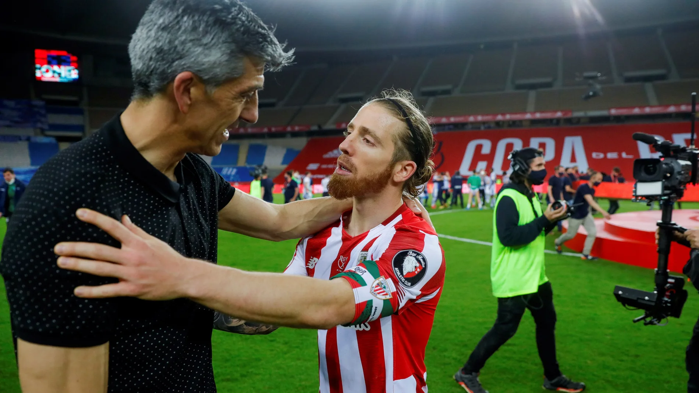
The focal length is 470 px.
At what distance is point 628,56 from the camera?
36500 mm

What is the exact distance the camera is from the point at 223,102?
4.93 feet

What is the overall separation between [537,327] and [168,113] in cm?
417

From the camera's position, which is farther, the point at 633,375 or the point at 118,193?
the point at 633,375

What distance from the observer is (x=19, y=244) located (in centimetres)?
123

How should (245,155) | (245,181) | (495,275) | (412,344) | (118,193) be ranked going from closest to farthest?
(118,193) → (412,344) → (495,275) → (245,181) → (245,155)

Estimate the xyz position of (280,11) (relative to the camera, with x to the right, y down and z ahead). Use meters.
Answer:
(-5.08, -13.61, 34.44)

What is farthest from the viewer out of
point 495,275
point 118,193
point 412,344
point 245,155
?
point 245,155

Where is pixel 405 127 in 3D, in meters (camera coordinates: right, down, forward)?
(0.29, -0.35, 2.40)

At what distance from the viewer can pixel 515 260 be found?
4.57 metres

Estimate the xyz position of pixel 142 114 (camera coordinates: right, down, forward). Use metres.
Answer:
(-0.66, -0.26, 1.49)

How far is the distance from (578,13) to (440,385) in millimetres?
36921

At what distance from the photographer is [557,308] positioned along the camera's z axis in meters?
6.84

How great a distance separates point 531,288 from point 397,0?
3304 cm

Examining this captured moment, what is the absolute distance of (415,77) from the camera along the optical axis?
42250mm

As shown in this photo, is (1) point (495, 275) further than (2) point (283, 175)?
No

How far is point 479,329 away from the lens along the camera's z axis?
602 cm

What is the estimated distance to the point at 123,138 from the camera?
1447mm

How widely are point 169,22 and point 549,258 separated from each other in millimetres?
10371

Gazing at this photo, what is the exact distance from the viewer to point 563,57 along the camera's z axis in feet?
127

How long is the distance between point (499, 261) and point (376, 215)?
2727mm

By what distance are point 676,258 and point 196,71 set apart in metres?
9.97

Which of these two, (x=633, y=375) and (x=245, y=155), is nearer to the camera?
(x=633, y=375)
